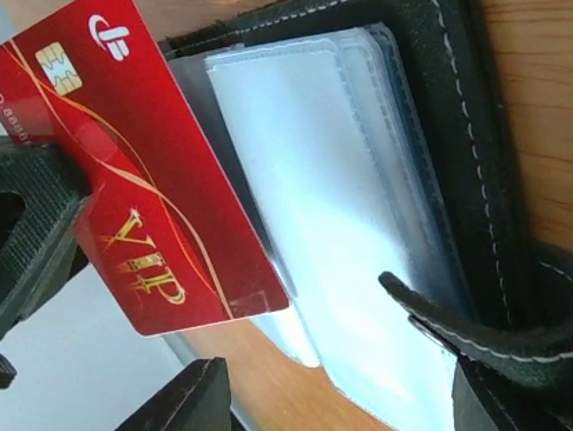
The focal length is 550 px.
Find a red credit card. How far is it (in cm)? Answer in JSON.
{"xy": [82, 81], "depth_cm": 12.4}
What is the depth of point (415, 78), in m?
0.07
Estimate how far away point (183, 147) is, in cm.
12.4
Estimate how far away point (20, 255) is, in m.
0.14
